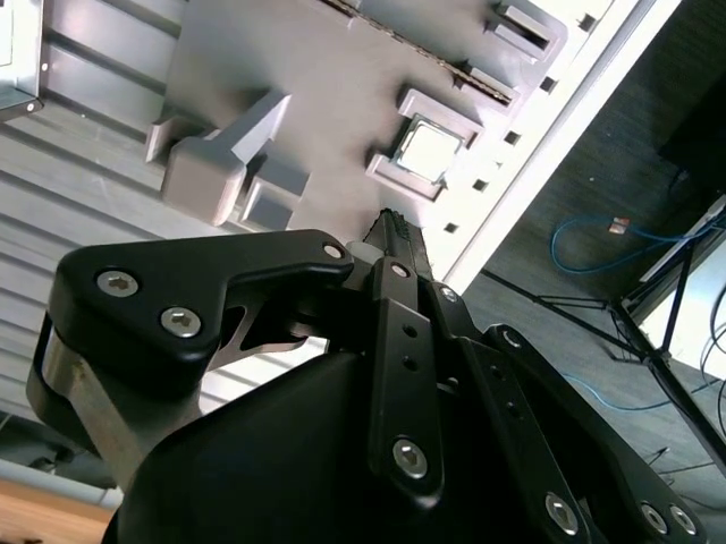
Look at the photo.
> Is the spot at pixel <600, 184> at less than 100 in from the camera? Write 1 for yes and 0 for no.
1
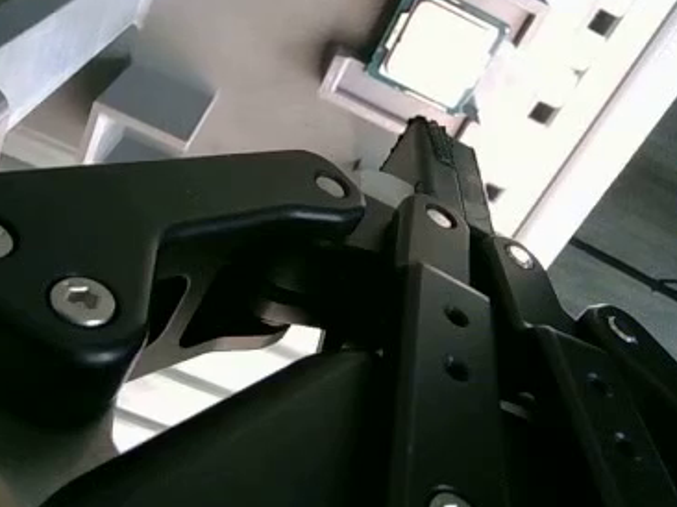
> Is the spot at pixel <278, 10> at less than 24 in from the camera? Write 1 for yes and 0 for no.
1
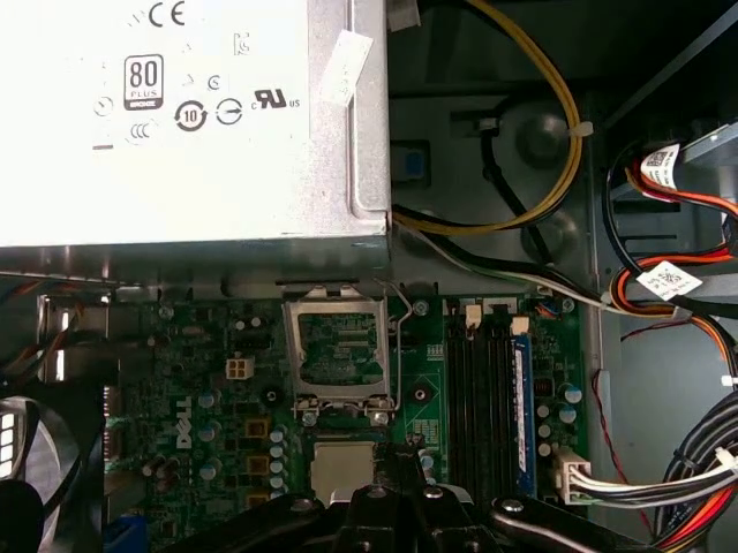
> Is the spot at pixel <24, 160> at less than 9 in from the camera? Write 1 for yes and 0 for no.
1
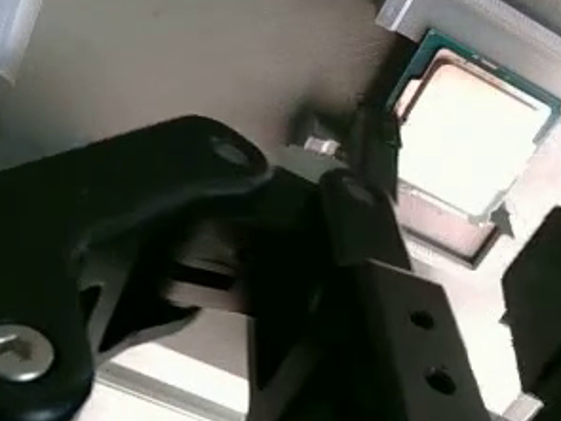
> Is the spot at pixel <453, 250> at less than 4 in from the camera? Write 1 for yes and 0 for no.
0
